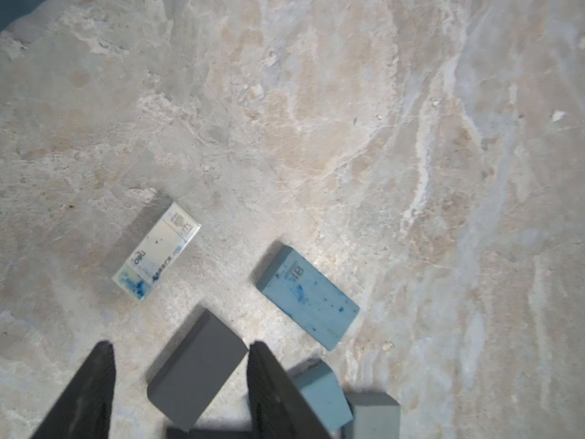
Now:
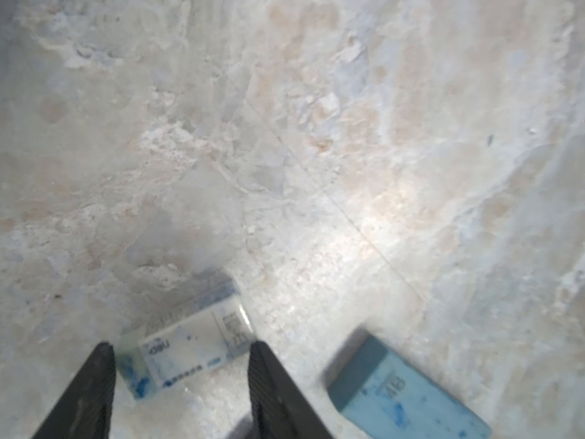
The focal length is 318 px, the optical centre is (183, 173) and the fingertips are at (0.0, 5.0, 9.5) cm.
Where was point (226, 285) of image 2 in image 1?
[189, 205]
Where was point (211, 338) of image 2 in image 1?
[175, 239]
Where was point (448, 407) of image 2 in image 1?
[331, 289]
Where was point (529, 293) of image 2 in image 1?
[384, 222]
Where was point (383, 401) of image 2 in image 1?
[289, 283]
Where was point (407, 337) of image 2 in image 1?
[308, 248]
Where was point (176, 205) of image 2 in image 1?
[158, 147]
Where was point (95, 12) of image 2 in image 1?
[113, 21]
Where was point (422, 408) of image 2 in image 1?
[314, 289]
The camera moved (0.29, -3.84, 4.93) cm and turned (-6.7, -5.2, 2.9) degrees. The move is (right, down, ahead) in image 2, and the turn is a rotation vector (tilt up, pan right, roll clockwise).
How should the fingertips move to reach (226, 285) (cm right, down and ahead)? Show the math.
In image 1: (189, 205)
Lens distortion: small
Without the rotation = (189, 205) rotated by (6.7, 5.2, -2.9) degrees = (219, 167)
Disparity in y = 167 − 285 = -118 px
Pixels from centre = 167 − 173 = -6 px
Depth = (focal length × move down − pixels from centre × move ahead) / disparity = (318 × (-3.84) − (-6) × 4.93) / (-118) = (-1221.12 − (-29.58)) / (-118) = -1191.54 / (-118) = 10.1 cm
Right of the camera ≈ 1.4 cm
Down from the camera ≈ 3.3 cm
Offset = (right, down, depth) − fingertips = (1.4, 3.3, 10.1) − (0.0, 5.0, 9.5) = (1.4, -1.7, 0.6) cm
Between the fingers? maybe
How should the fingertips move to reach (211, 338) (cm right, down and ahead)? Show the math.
In image 1: (175, 239)
Lens distortion: small
Without the rotation = (175, 239) rotated by (6.7, 5.2, -2.9) degrees = (206, 201)
Disparity in y = 201 − 338 = -137 px
Pixels from centre = 201 − 173 = 28 px
Depth = (focal length × move down − pixels from centre × move ahead) / disparity = (318 × (-3.84) − 28 × 4.93) / (-137) = (-1221.12 − 138.04) / (-137) = -1359.16 / (-137) = 9.9 cm
Right of the camera ≈ 0.9 cm
Down from the camera ≈ 4.8 cm
Offset = (right, down, depth) − fingertips = (0.9, 4.8, 9.9) − (0.0, 5.0, 9.5) = (0.9, -0.2, 0.4) cm
Between the fingers? yes
